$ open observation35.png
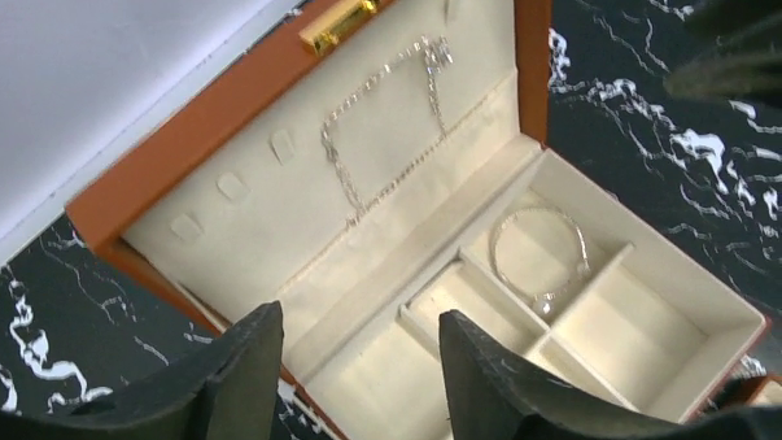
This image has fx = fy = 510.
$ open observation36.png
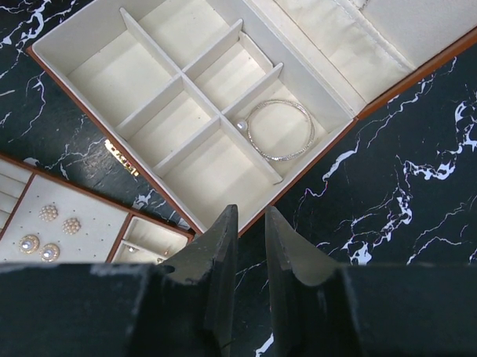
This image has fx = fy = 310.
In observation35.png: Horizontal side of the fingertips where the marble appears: left
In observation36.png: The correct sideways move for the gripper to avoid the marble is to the left.
